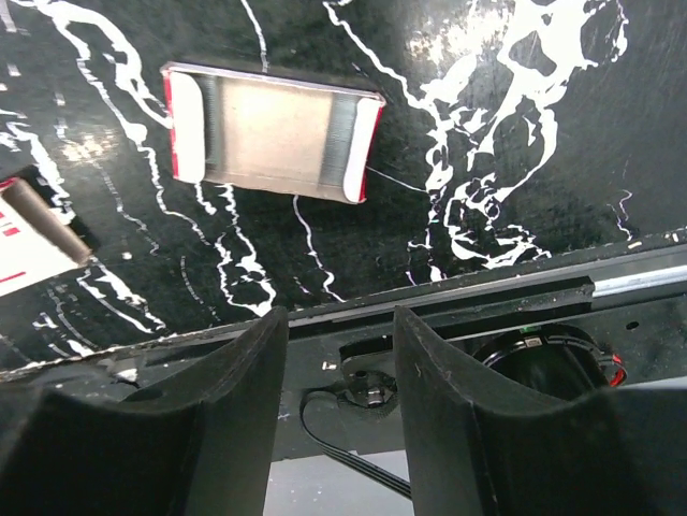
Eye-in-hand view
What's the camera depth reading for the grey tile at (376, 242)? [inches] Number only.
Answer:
7.2
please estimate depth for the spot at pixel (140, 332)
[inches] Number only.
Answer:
8.5
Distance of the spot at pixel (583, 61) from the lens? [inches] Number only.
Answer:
5.4
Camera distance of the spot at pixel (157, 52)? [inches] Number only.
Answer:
5.3
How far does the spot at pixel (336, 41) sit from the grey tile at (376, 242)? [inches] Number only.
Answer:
3.2
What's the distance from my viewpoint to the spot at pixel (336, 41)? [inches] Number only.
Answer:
5.2
